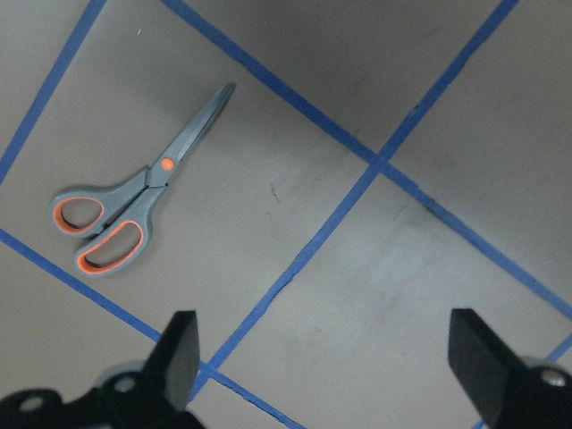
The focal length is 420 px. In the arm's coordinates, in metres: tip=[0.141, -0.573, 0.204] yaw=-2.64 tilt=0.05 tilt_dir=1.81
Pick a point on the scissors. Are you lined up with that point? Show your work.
Scissors: at (126, 205)
Going straight down, the gripper lands at: (315, 204)
Gap right in the image ≈ -0.150 m
Gap up in the image ≈ 0.003 m
Image right, in the arm's axes = (cos(yaw), sin(yaw)) = (cos(-2.64), sin(-2.64)) = (-0.877, -0.481)
Image up, in the arm's axes = (-sin(yaw), cos(yaw)) = (0.481, -0.877)
Move = gap right * image right + gap up * image up = -0.150 * (-0.877, -0.481) + 0.003 * (0.481, -0.877) = (0.133, 0.070) m
Target = tip + move = (0.141, -0.573) + (0.133, 0.070) = (0.274, -0.503) m
Distance to move = sqrt(0.133^2 + 0.070^2) = 0.150 m
Lined up (within 0.02 m)? 0.150 >= 0.02, so no
